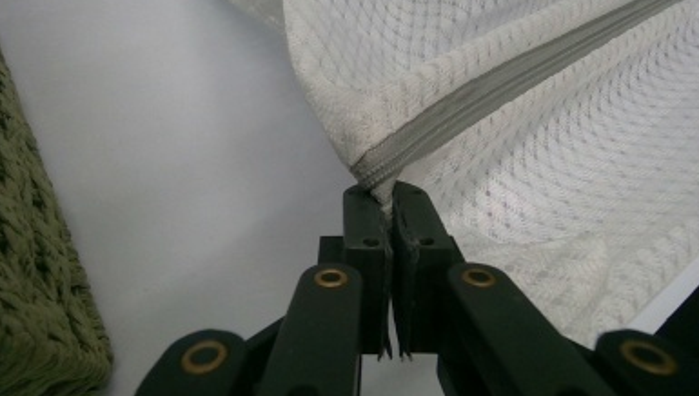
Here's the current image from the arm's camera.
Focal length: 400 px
Taking the spot at 445,309 as the reference, the spot at 667,269 is farther away by 2.1in.
Taking the spot at 267,224 as the reference, the spot at 31,2 is farther away by 1.9in.
Taking the spot at 80,367 as the reference, the spot at 227,189 is farther away by 2.1in.
The range from the camera to the spot at 118,297 is 4.7in.
